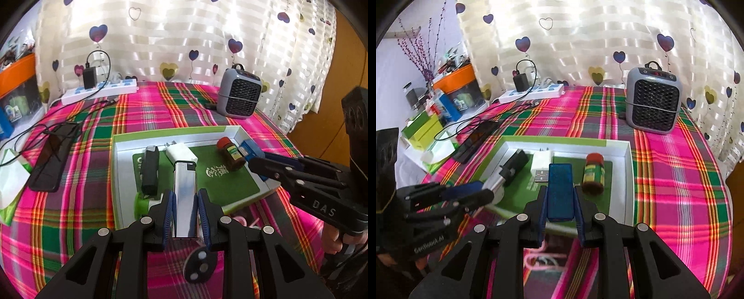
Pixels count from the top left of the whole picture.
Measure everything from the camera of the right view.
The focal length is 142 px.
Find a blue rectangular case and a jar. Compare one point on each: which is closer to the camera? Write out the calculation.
Blue rectangular case: pixel (560, 191), depth ≈ 11.4 cm
Jar: pixel (593, 175), depth ≈ 17.4 cm
Depths: 11.4 < 17.4
Answer: blue rectangular case
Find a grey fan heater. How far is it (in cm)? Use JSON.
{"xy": [652, 101], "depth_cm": 20.6}
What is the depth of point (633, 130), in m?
0.263
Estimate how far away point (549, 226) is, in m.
0.166
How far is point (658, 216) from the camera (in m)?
0.143
